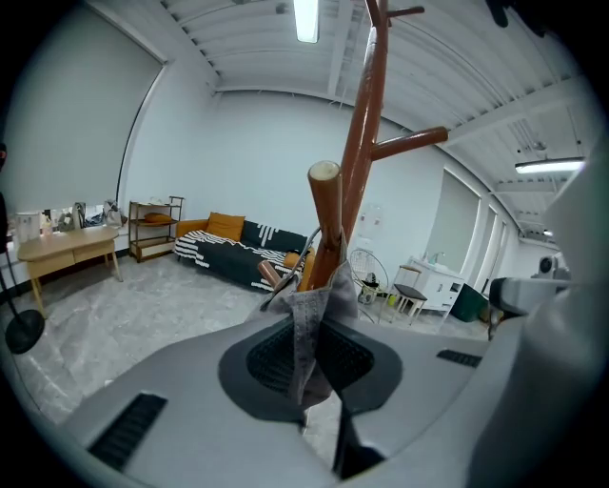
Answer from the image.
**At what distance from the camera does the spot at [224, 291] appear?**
~1.34 meters

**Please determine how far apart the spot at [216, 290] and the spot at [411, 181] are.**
~2.93 meters

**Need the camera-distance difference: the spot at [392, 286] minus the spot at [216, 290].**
~0.40 meters

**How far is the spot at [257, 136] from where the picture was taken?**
~1.72 meters

